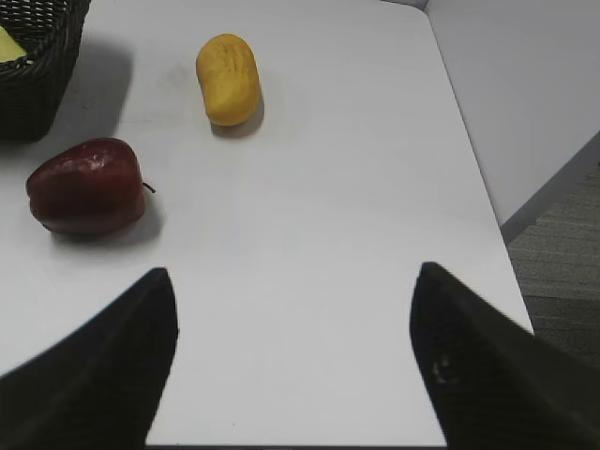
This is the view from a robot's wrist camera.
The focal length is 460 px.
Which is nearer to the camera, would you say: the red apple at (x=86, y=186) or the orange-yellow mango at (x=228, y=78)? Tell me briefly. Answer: It's the red apple.
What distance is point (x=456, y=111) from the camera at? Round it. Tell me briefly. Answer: Approximately 23 inches.
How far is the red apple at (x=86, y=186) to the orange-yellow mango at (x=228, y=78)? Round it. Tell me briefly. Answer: ~8 inches
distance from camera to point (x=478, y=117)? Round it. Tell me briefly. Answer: 21 inches from the camera.
